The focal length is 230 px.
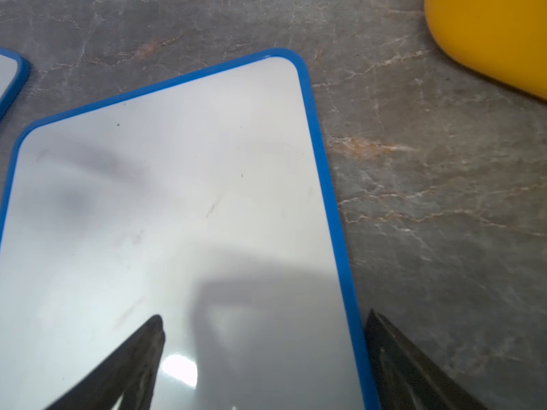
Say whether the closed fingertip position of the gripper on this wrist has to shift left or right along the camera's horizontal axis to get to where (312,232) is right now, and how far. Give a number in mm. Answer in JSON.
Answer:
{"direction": "right", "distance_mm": 23}

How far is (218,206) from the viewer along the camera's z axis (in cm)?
12.5

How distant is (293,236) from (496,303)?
0.084 meters

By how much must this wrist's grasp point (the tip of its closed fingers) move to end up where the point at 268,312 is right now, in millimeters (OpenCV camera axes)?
(1, -1, 13)

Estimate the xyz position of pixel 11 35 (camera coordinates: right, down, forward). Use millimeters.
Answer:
(-246, -148, 201)

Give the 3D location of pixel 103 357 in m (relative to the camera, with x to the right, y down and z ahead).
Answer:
(-0.089, 0.074, 0.117)

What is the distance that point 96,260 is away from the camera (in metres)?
0.130

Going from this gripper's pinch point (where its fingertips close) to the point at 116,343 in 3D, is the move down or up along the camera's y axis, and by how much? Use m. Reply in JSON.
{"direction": "down", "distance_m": 0.019}

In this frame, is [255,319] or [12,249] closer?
[255,319]

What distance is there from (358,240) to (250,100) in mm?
96

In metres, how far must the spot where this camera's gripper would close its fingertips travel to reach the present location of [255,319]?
0.014

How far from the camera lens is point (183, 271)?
121 millimetres

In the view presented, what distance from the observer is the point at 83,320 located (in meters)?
0.123

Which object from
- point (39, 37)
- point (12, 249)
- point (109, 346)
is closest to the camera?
point (109, 346)

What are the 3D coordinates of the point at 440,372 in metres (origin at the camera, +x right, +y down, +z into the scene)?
(0.050, 0.047, 0.072)

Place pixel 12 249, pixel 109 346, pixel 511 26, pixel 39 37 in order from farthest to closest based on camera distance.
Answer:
1. pixel 39 37
2. pixel 12 249
3. pixel 109 346
4. pixel 511 26

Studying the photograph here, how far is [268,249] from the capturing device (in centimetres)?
11.5

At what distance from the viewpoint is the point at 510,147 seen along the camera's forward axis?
11.0 centimetres

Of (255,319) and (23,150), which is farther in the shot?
(23,150)

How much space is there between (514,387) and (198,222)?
0.145m

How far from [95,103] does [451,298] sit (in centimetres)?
23.8

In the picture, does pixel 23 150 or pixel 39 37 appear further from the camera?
pixel 39 37

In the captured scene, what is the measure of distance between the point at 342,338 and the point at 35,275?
17.9cm

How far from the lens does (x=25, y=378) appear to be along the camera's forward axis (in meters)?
0.121

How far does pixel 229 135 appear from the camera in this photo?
13.4 centimetres

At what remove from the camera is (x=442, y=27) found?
0.107 metres

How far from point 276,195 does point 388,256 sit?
5.9cm
